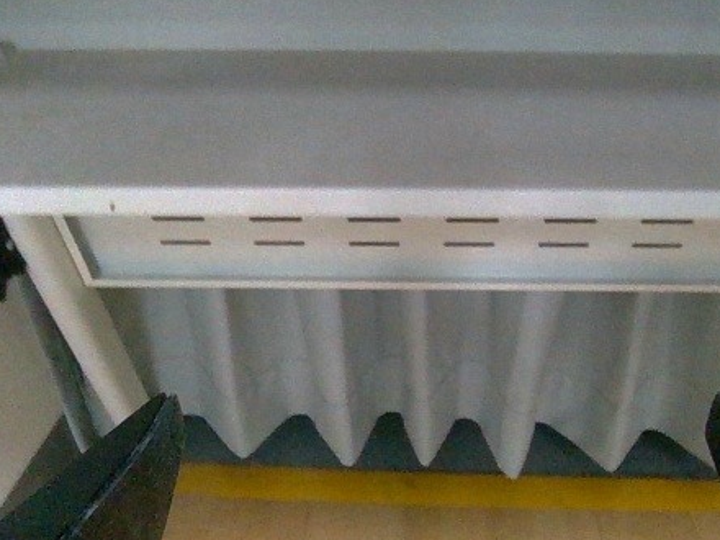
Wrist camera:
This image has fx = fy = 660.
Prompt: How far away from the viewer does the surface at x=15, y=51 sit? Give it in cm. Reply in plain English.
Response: The estimated depth of the surface at x=15, y=51 from the camera is 55.0 centimetres.

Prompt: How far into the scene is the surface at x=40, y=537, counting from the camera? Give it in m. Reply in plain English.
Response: In camera coordinates, the surface at x=40, y=537 has a depth of 0.070 metres.

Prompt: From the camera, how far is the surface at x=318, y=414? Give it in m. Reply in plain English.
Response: In camera coordinates, the surface at x=318, y=414 has a depth of 0.776 metres.

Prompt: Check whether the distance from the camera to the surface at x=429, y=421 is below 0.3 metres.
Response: No.

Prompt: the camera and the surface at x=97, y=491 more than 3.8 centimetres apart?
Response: Yes.

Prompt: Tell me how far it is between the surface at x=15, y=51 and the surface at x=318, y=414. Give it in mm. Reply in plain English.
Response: As the crow flies, the surface at x=15, y=51 to the surface at x=318, y=414 is 485 millimetres.

